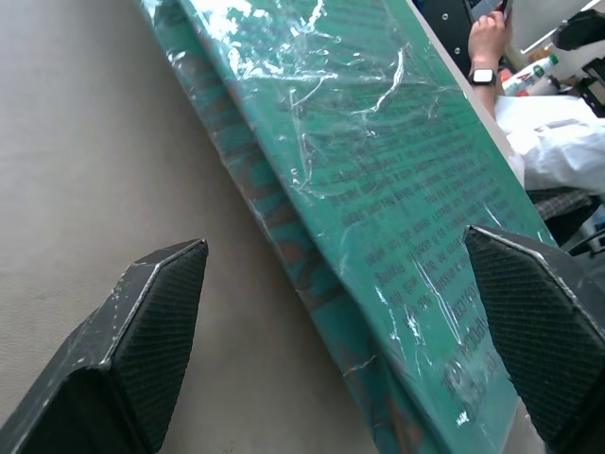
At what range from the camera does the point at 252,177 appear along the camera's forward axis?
104 mm

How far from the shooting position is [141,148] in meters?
0.121

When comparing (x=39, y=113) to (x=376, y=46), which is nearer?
(x=39, y=113)

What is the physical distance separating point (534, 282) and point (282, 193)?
0.205 feet

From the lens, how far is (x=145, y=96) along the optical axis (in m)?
0.131

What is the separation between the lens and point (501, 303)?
8.3cm

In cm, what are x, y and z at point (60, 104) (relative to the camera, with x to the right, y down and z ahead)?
(-7.3, -3.7, 11.0)

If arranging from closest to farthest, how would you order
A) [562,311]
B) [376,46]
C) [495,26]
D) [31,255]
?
1. [562,311]
2. [31,255]
3. [376,46]
4. [495,26]

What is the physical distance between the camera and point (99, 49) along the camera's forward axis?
0.129m

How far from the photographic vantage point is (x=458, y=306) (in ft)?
0.405

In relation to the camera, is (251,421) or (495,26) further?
(495,26)

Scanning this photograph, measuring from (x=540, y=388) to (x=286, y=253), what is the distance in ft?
0.205

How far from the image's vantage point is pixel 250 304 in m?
0.118

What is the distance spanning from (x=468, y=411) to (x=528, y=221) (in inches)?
5.35

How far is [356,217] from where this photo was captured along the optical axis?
111 millimetres

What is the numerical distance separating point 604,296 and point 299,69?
10.5cm

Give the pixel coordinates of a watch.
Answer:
(483, 77)

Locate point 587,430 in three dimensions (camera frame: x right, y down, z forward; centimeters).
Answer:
(4.7, 3.4, 6.1)
